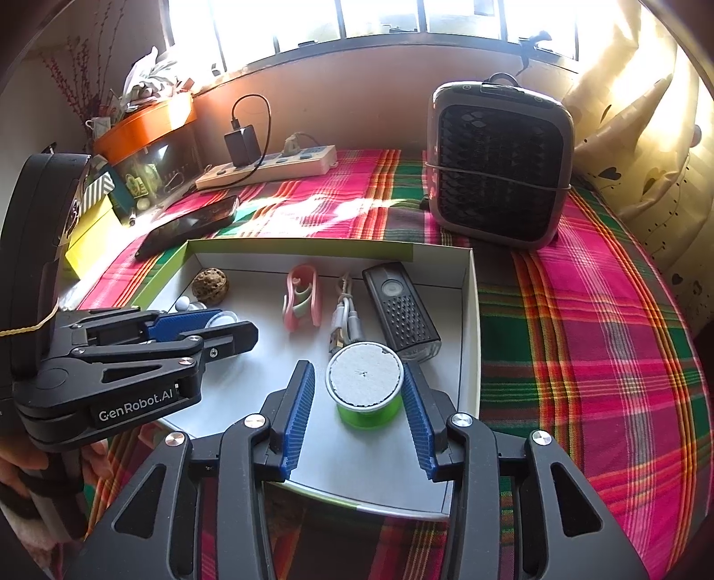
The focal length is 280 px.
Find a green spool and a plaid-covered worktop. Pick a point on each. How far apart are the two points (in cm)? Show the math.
Green spool: pixel (364, 384), depth: about 11.1 cm
Plaid-covered worktop: pixel (580, 321), depth: about 14.8 cm
Gap across the image: about 15.9 cm
Depth gap = 14.8 - 11.1 = 3.7 cm
Distance = sqrt(gap across the image^2 + depth gap^2) = sqrt(15.9^2 + 3.7^2) = 16.3 cm
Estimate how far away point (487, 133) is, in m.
0.15
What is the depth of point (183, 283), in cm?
21.8
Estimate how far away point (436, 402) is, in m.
0.09
